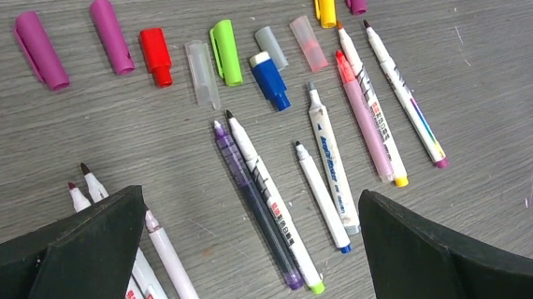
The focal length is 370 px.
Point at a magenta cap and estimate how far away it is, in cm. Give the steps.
Position in the image: (33, 38)
Edge pixels: (20, 14), (58, 90)
Size in pixels = √((58 − 20)² + (90 − 14)²) = 85 px
Physical size ≈ 4.3 cm
Distance = focal length × physical size ÷ size in pixels = 370 × 4.3 ÷ 85 = 18.7 cm
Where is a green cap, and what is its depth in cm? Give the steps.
Position in the image: (222, 34)
Edge pixels: (219, 21), (232, 85)
Size in pixels = √((232 − 219)² + (85 − 21)²) = 65 px
Physical size ≈ 4.2 cm
Distance = focal length × physical size ÷ size in pixels = 370 × 4.2 ÷ 65 = 23.9 cm
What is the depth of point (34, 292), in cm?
7.5
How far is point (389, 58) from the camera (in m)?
0.289
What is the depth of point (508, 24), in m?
0.367
